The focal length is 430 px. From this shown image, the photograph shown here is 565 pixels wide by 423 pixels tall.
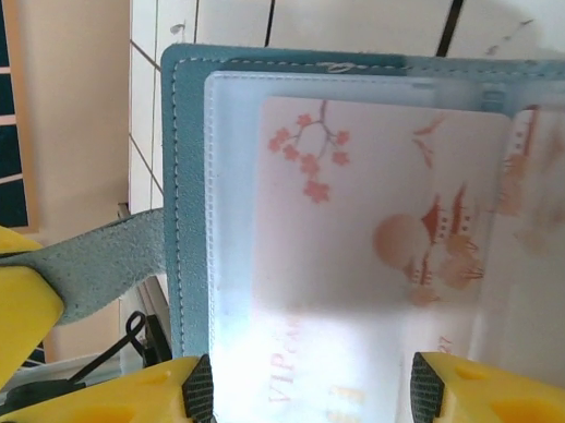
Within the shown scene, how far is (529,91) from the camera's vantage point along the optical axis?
8.4 cm

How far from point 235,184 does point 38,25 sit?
1.588 ft

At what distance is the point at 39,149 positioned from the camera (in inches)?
21.03

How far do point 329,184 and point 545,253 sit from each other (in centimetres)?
4.7

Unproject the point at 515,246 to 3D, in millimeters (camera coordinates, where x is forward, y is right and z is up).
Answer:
(87, 48, -7)

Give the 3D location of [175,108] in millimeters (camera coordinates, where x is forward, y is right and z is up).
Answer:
(105, -26, 25)

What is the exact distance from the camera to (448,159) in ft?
0.301

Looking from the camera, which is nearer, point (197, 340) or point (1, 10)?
point (197, 340)

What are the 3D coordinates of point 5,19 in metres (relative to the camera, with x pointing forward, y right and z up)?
(0.460, -0.287, 0.200)

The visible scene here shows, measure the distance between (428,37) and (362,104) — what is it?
0.123 ft

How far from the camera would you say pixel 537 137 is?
0.270ft

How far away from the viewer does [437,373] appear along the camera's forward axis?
0.076 metres

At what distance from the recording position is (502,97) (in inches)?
3.40

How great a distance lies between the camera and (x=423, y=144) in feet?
0.304

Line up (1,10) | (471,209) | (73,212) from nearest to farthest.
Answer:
(471,209)
(1,10)
(73,212)

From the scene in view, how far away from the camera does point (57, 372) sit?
0.386 meters

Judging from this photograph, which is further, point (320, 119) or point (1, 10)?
point (1, 10)

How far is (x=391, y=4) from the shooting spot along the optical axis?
0.125 meters

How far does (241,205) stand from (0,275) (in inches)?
2.28

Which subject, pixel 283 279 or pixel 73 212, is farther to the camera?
pixel 73 212

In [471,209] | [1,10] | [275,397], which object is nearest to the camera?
[471,209]

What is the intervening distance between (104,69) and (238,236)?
48.6 cm

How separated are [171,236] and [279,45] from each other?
0.108 metres
